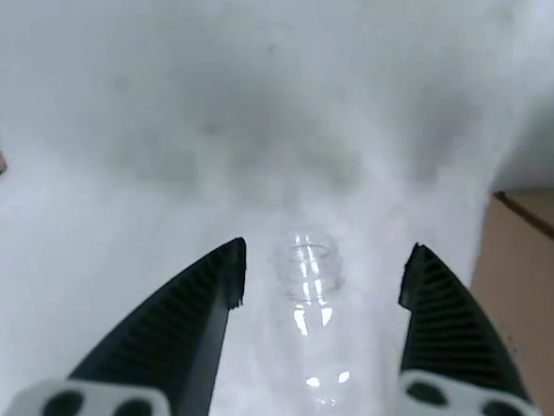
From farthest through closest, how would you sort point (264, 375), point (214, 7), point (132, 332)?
1. point (264, 375)
2. point (214, 7)
3. point (132, 332)

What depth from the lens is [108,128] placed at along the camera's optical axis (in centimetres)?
14.4

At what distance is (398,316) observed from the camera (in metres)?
0.183

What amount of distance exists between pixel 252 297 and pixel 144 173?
0.066 metres

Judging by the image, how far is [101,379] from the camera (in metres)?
0.083

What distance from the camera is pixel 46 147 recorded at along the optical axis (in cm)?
14.6

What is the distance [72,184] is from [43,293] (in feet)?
0.159

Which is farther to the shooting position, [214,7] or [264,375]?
[264,375]

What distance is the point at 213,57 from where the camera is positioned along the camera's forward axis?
0.138m

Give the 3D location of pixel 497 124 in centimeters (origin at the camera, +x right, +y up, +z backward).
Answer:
(8.1, 3.0, -15.9)

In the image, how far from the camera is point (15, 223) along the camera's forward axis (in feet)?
0.506

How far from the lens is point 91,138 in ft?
0.475

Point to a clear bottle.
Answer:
(314, 315)

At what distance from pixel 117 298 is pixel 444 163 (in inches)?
5.37

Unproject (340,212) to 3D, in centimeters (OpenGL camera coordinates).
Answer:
(2.4, -0.2, -16.4)

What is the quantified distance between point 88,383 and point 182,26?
0.106 metres

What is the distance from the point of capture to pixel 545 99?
6.24 inches

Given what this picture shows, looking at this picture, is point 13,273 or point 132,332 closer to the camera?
point 132,332
